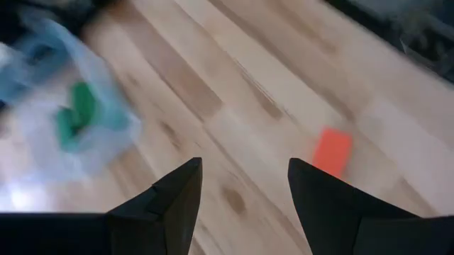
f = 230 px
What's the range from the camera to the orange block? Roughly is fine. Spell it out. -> two hundred twenty millimetres
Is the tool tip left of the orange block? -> yes
